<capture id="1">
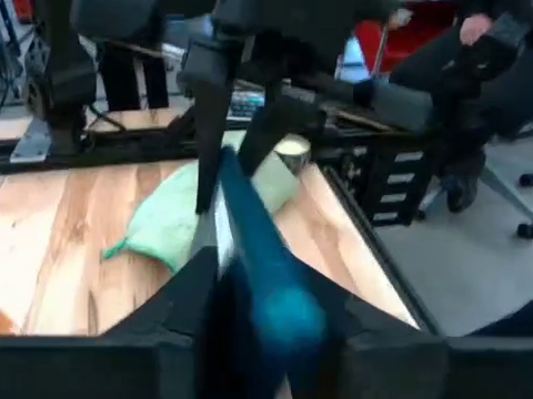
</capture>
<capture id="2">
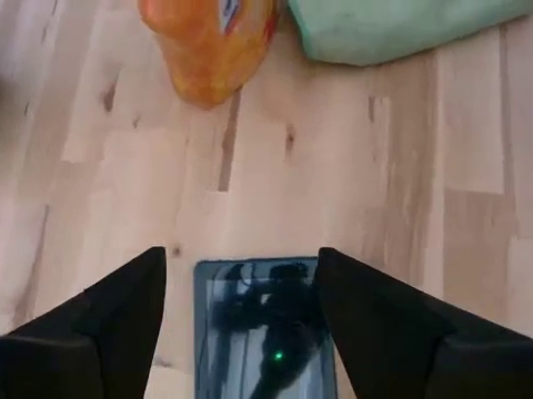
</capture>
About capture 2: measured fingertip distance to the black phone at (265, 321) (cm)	22.2
